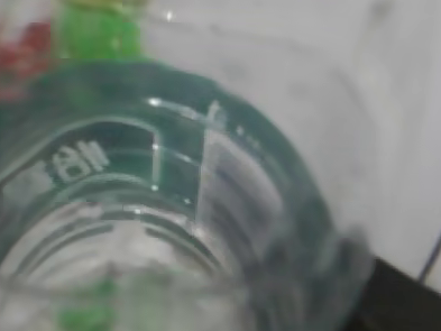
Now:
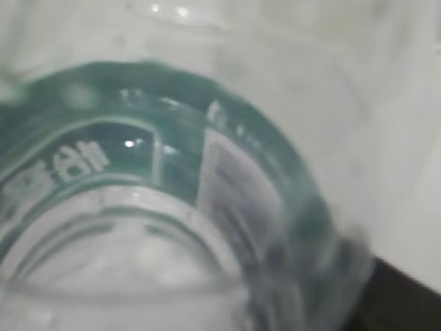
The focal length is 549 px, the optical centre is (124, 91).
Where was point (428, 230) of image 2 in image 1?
out of view
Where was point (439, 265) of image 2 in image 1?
out of view
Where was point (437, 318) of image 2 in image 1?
on the gripper
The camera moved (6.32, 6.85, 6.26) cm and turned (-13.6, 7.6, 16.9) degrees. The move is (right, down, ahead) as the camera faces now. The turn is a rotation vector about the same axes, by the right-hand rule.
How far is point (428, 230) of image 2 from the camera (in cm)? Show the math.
In image 1: out of view, so can't triangulate
Depth: about 19.8 cm
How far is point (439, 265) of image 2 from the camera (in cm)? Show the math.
In image 1: out of view, so can't triangulate
Depth: about 18.8 cm
